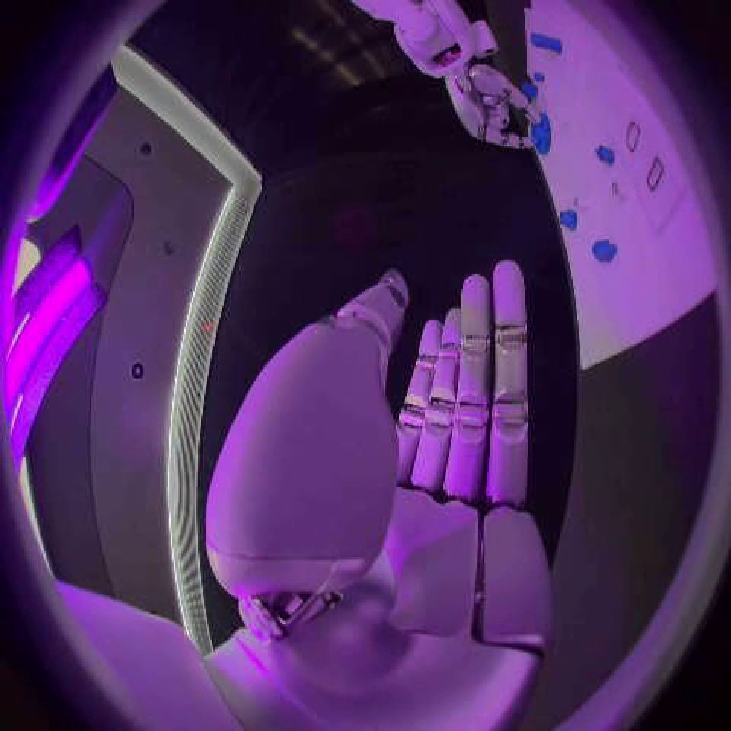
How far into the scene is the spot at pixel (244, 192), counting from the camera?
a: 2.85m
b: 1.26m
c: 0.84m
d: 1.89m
d
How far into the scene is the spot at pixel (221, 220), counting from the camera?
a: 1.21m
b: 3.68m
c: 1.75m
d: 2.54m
c
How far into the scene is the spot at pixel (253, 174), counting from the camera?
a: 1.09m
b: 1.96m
b
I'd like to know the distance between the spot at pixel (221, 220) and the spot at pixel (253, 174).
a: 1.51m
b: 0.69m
b
